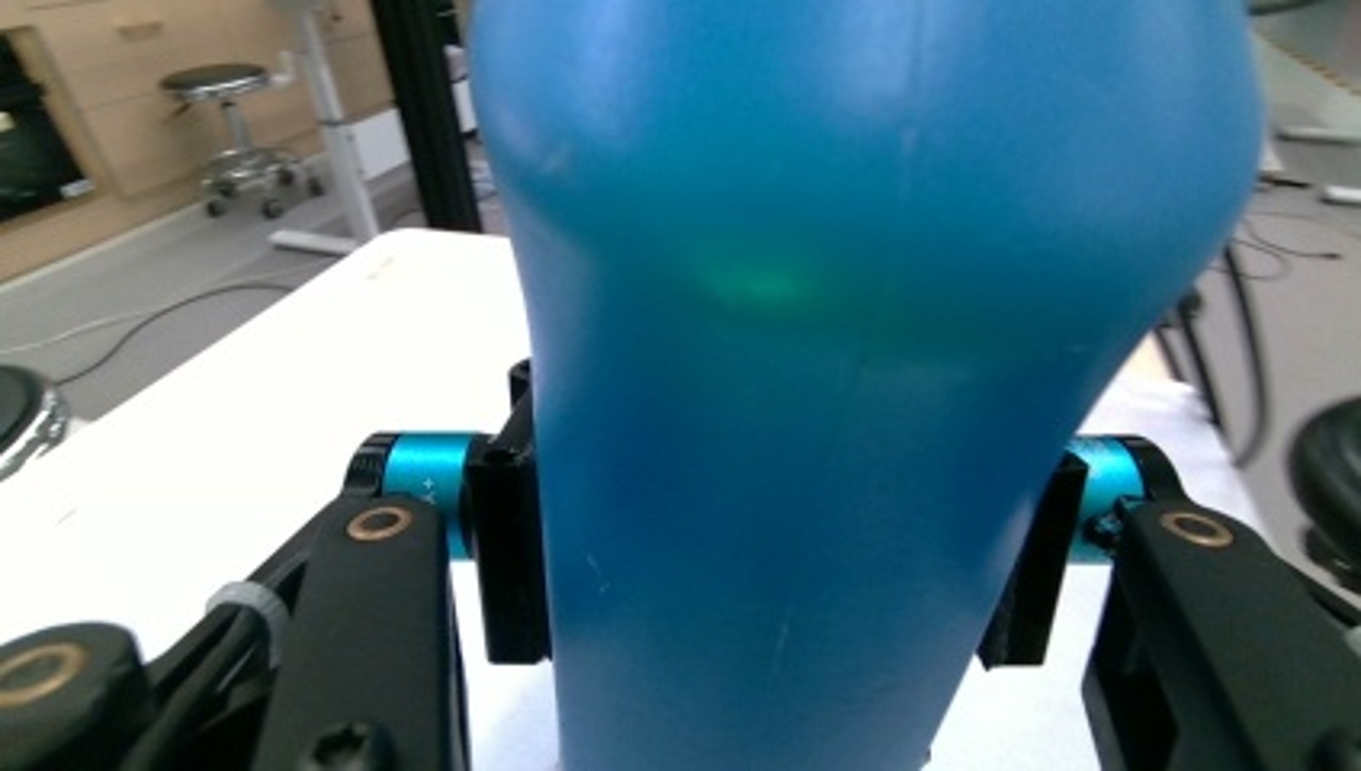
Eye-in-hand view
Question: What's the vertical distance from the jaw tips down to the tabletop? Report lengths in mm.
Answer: I'd estimate 153 millimeters.

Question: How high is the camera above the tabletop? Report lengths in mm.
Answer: It's 224 millimeters up.

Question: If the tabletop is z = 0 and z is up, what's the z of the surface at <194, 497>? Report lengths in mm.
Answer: Its height is 0 millimeters.

